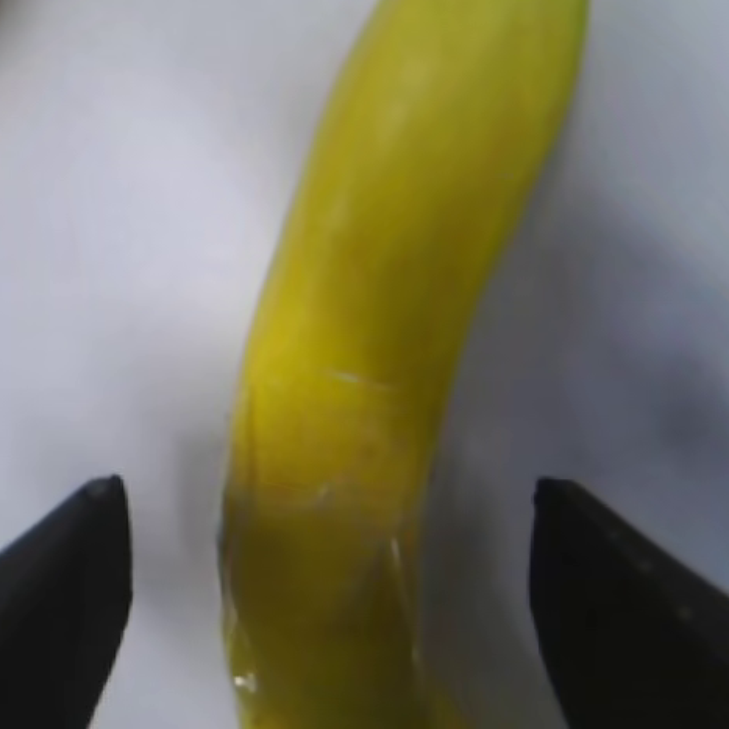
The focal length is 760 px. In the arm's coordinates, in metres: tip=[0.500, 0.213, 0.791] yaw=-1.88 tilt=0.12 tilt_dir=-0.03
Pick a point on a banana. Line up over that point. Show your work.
Banana: at (444, 116)
Where the gripper would land: (329, 539)
Gap right in the image ≈ 0.015 m
Gap up in the image ≈ 0.065 m
Image right, in the arm's axes = (cos(yaw), sin(yaw)) = (cos(-1.88), sin(-1.88)) = (-0.304, -0.953)
Image up, in the arm's axes = (-sin(yaw), cos(yaw)) = (0.953, -0.304)
Move = gap right * image right + gap up * image up = 0.015 * (-0.304, -0.953) + 0.065 * (0.953, -0.304) = (0.057, -0.034) m
Target = tip + move = (0.500, 0.213) + (0.057, -0.034) = (0.557, 0.179) m
Length of the move = sqrt(0.057^2 + (-0.034)^2) = 0.066 m
Lined up already (within 0.02 m)? 0.066 >= 0.02, so no
